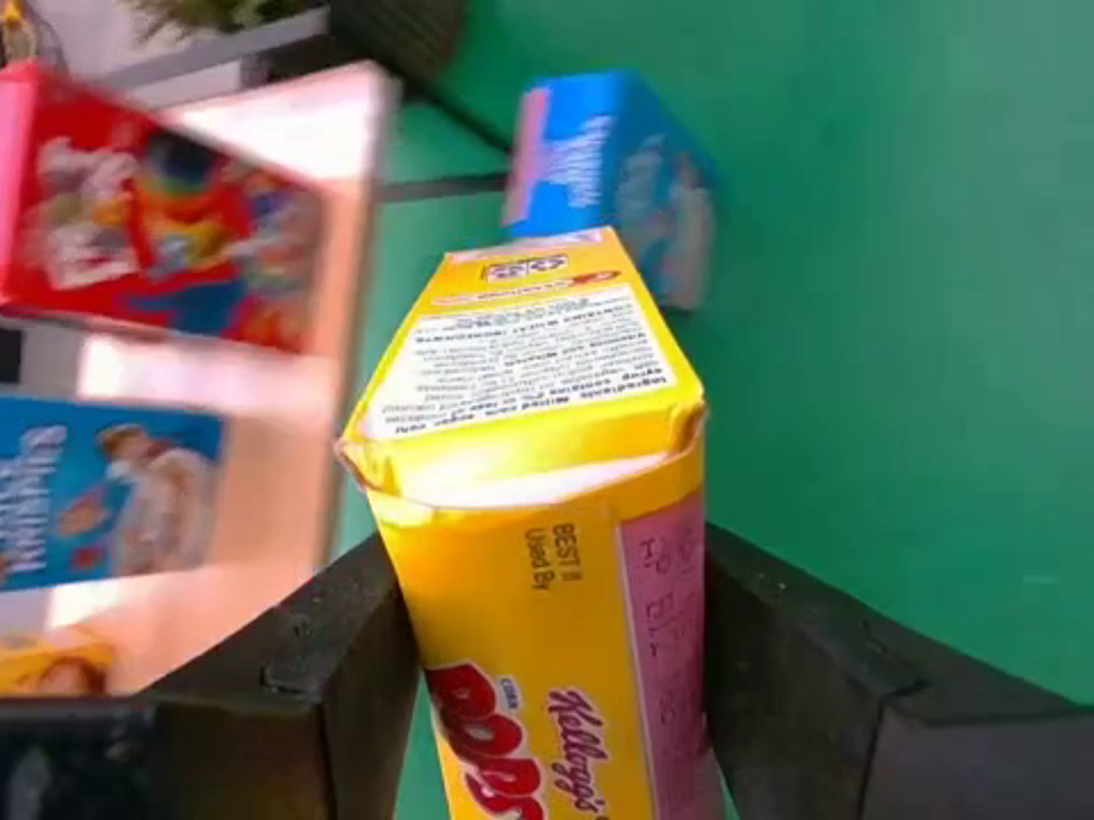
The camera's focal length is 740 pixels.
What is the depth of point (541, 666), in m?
0.080
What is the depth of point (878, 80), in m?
0.340
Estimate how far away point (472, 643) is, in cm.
8.1
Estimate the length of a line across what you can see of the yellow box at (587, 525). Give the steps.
Actual span ≈ 3.5 cm
Edges: (379, 532), (703, 522)
Apparent span = √((703 − 379)² + (532 − 522)²) = 324 px
